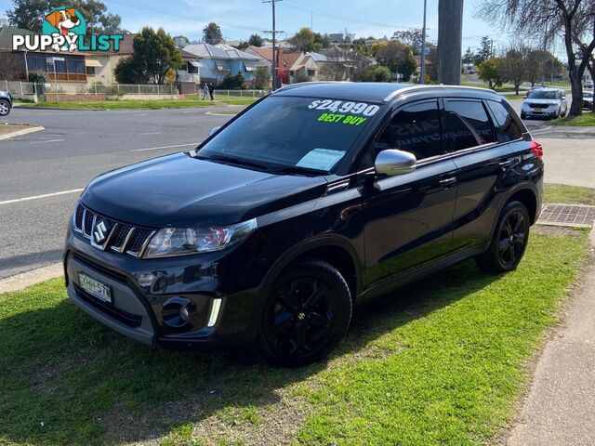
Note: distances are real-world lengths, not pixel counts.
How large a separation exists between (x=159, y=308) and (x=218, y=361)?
701mm

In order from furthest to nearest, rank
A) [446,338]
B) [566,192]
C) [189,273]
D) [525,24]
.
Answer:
[525,24], [566,192], [446,338], [189,273]

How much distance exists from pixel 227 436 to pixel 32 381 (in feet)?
4.37

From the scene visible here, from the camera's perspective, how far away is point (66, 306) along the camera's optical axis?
4.51m

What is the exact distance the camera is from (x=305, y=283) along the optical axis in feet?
11.6

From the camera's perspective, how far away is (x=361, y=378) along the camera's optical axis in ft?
11.5

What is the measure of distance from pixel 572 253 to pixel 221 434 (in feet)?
15.1

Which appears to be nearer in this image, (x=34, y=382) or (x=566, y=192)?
(x=34, y=382)

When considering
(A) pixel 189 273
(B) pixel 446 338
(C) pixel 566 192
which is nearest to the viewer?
(A) pixel 189 273

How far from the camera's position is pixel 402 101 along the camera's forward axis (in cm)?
434

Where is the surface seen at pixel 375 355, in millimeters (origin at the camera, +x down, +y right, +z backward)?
(877, 514, -3846)

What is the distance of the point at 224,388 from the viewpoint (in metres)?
3.41

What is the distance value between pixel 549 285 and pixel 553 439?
2.40 m

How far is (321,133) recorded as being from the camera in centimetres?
425

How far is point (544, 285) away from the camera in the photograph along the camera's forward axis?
5.18m

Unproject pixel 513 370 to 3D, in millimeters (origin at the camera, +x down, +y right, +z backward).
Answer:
(929, 1363, -3664)

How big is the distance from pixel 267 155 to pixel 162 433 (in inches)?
81.7

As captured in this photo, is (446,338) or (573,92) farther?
(573,92)

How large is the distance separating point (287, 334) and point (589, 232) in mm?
4927

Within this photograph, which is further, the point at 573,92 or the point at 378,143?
the point at 573,92

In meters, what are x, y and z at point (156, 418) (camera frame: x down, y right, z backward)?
(1.05, -0.75, -3.11)

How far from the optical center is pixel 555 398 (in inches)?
134

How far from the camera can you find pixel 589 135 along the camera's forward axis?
21266 millimetres
